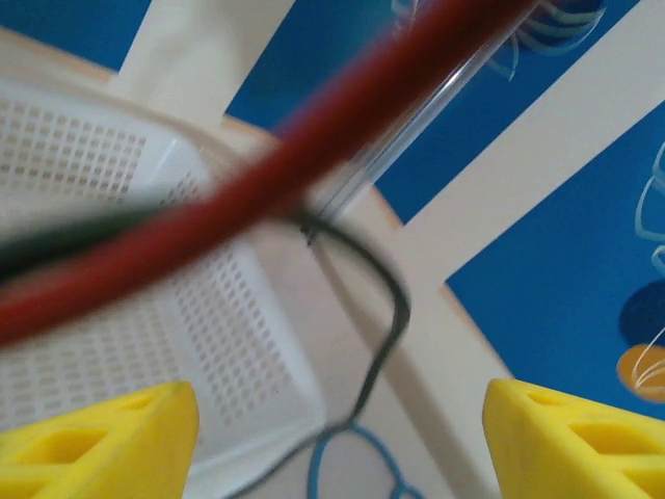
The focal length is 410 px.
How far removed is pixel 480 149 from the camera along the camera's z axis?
0.59m

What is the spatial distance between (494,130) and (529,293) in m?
0.23

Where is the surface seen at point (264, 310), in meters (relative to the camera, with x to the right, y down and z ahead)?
(-0.059, 0.053, 0.354)

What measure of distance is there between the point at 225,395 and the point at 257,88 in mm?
350

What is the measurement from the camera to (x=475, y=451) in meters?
0.56

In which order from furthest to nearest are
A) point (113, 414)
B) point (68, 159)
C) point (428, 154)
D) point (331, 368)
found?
point (428, 154)
point (331, 368)
point (68, 159)
point (113, 414)

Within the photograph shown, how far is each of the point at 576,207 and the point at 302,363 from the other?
1.310 feet

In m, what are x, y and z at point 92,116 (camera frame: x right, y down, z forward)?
(-0.231, -0.127, 0.389)

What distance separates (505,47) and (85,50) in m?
0.53

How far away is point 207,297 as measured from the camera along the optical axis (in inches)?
15.23

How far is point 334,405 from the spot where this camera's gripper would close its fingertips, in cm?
40.3

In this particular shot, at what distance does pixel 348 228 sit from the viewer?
0.72 metres

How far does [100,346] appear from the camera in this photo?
1.095 feet

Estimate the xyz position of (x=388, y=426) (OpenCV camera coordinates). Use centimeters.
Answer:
(6.8, 22.1, 50.7)

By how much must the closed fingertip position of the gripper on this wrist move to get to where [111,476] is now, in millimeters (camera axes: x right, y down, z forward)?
(-35, 0, -32)

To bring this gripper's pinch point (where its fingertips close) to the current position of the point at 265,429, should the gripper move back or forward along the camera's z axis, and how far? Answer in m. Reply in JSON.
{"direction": "forward", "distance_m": 0.225}

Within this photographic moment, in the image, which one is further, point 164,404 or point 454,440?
point 454,440

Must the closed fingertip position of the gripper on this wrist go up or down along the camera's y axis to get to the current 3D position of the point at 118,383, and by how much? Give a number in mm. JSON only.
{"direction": "down", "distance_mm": 73}

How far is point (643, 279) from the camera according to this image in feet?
1.50

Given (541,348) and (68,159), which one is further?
(541,348)

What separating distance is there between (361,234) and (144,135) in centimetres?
37.9

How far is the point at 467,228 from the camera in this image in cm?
59.2

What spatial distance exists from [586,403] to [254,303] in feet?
1.01

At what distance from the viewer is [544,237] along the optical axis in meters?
0.53

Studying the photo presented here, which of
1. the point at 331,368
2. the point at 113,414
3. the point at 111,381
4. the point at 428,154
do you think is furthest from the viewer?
the point at 428,154

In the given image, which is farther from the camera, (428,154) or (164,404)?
(428,154)

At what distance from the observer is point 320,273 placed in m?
0.65
